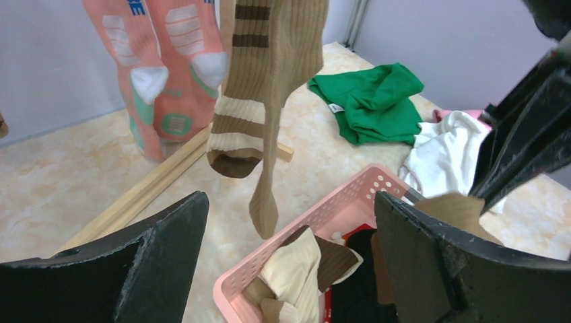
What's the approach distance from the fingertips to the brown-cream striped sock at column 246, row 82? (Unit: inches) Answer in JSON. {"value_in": 4.4}
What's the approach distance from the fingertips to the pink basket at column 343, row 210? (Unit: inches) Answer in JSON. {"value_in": 6.4}
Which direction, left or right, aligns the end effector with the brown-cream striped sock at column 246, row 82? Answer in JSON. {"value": "left"}
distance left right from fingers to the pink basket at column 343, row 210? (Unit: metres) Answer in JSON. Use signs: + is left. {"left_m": -0.086}
